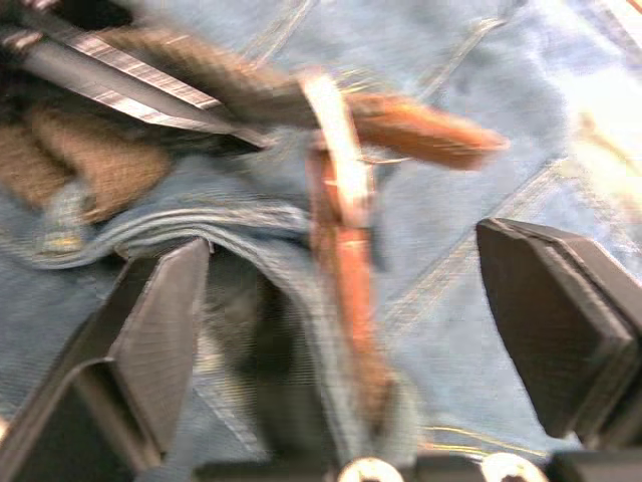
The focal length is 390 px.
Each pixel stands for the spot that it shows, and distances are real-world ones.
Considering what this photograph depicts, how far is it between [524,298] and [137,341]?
7.1 cm

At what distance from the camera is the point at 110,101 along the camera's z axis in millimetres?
116

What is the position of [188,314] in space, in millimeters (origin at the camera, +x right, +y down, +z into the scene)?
(-29, 17, 84)

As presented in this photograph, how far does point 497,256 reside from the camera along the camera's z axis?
3.54 inches

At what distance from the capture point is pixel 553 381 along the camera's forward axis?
0.070 m

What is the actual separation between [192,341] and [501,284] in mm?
70

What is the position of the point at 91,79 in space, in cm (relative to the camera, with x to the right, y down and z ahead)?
(-6.9, -4.7, 11.6)

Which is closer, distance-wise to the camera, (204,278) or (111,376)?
(111,376)

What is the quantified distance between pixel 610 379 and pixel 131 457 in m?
0.079

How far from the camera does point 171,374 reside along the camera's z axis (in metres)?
0.074

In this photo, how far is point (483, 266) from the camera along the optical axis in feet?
0.327

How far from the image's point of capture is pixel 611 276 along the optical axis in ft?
0.216

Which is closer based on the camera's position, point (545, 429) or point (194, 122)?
point (545, 429)

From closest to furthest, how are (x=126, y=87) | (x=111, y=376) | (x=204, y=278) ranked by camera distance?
1. (x=111, y=376)
2. (x=204, y=278)
3. (x=126, y=87)

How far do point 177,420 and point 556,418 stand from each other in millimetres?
71

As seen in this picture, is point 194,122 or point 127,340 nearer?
point 127,340

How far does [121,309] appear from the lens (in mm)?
66

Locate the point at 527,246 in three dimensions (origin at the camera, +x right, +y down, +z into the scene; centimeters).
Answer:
(4.0, 0.2, 7.6)

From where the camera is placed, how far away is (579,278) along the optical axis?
0.219ft

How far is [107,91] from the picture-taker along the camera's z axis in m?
0.117

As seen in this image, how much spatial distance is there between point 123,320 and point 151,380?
1.2 cm

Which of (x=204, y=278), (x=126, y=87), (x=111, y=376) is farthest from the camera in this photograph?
(x=126, y=87)
